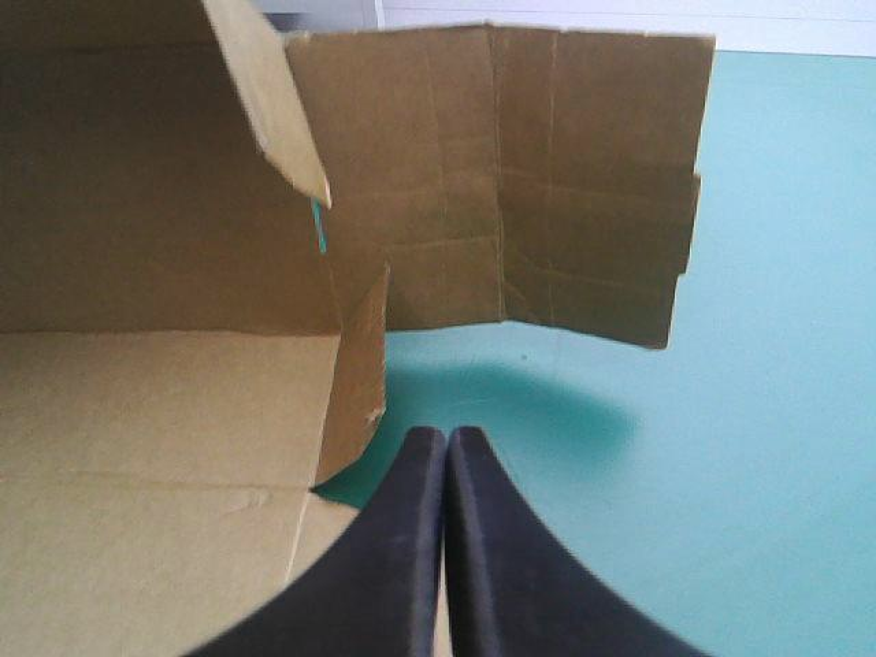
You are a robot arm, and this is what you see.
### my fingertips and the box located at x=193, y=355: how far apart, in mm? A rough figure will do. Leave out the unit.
337

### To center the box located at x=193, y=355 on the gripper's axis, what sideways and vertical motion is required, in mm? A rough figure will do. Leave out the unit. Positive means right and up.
-153, -110

